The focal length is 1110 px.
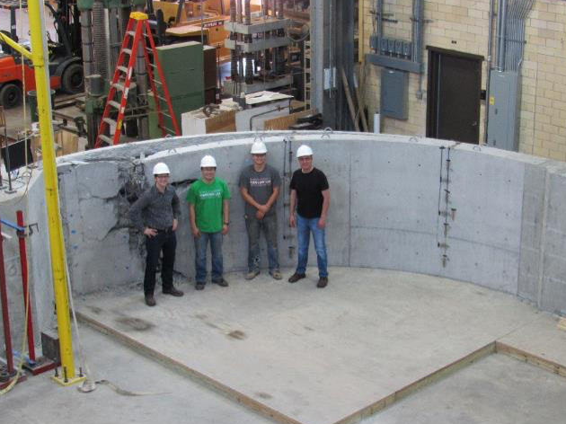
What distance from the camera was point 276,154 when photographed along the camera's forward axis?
13549mm

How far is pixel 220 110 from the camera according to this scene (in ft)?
58.7

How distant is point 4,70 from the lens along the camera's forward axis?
2303 centimetres

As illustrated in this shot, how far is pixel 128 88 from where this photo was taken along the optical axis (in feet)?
56.3

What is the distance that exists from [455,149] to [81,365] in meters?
5.00

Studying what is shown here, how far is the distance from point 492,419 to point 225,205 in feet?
14.0

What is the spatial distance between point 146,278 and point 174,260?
2.26 feet

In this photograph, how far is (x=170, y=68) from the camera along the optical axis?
62.8 ft

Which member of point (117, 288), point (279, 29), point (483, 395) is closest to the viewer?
point (483, 395)

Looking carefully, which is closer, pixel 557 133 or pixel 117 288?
pixel 117 288

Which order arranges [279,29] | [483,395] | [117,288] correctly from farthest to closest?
1. [279,29]
2. [117,288]
3. [483,395]

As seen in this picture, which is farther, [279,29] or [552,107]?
[279,29]

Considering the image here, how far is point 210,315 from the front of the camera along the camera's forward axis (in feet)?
41.4

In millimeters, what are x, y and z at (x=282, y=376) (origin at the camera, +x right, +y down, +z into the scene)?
(-4, 1660, 11131)

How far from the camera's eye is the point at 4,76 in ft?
75.8

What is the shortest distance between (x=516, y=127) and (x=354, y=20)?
3.53 meters

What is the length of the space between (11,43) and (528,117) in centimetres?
894

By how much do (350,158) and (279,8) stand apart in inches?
287

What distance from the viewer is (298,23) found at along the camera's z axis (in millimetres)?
22004

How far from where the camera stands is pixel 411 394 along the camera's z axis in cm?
1095

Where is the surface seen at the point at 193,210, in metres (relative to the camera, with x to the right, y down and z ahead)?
(-1.05, -0.02, 12.98)

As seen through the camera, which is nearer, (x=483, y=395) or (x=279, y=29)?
(x=483, y=395)

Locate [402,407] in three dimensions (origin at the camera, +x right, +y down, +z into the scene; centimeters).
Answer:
(115, 189, 1070)
